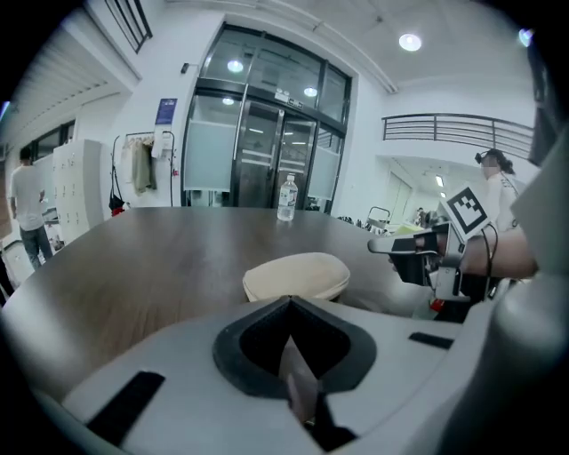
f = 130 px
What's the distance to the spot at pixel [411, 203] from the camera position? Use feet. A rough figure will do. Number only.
16
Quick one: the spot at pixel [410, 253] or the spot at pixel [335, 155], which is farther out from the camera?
spot at pixel [335, 155]
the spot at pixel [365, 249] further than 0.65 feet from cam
Yes.
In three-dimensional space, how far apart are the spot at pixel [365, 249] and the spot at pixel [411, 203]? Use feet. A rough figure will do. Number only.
24
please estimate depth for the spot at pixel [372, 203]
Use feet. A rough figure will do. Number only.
12
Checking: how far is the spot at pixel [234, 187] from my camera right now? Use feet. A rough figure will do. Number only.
8
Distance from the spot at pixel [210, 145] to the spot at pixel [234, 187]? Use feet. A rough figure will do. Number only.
3
